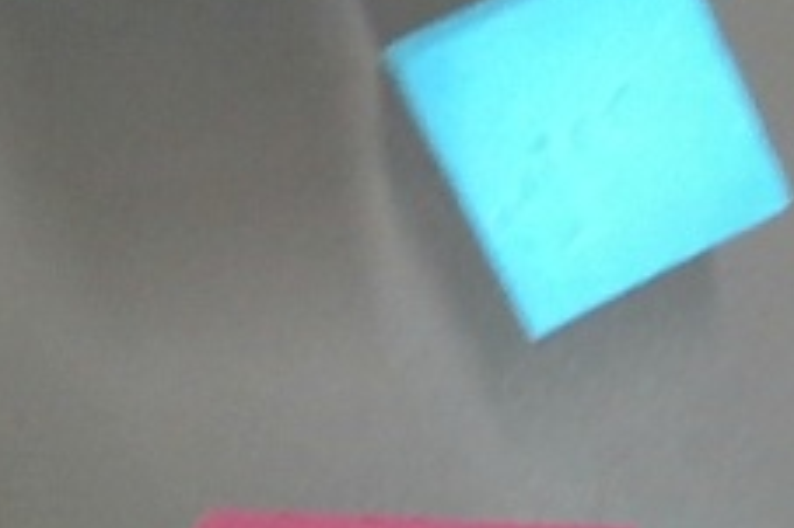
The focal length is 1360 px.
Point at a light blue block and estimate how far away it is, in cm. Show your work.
Pixel: (582, 106)
Edges: (455, 195), (727, 59)
Apparent span = √((727 − 455)² + (195 − 59)²) = 304 px
Real span ≈ 5.9 cm
Depth = focal length × real span / apparent span = 1360 × 5.9 / 304 = 26.4 cm
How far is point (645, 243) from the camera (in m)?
0.271
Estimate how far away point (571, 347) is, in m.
0.337
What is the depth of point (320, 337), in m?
0.328
